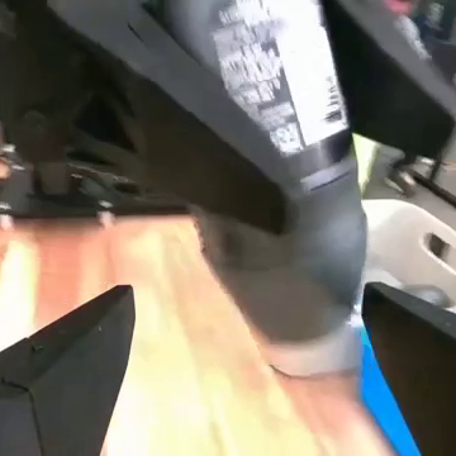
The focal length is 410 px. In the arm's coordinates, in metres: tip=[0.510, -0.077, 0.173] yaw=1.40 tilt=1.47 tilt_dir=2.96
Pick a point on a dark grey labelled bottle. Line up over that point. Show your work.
Dark grey labelled bottle: pixel (275, 89)
Going straight down, the gripper lands at: (256, 297)
Error right in the picture ≈ -0.004 m
Error up in the picture ≈ -0.002 m
Picture right, in the arm's axes = (cos(yaw), sin(yaw)) = (cos(1.40), sin(1.40)) = (0.170, 0.985)
Picture up, in the arm's axes = (-sin(yaw), cos(yaw)) = (-0.985, 0.170)
Move = error right · picture right + error up · picture up = -0.004 · (0.170, 0.985) + (-0.002) · (-0.985, 0.170) = (0.001, -0.004) m
New position = tip + move = (0.510, -0.077) + (0.001, -0.004) = (0.511, -0.081) m
Distance to move = √(0.001² + (-0.004)²) = 0.004 m
Lined up before the move (within 0.02 m)? 0.004 < 0.02, so yes
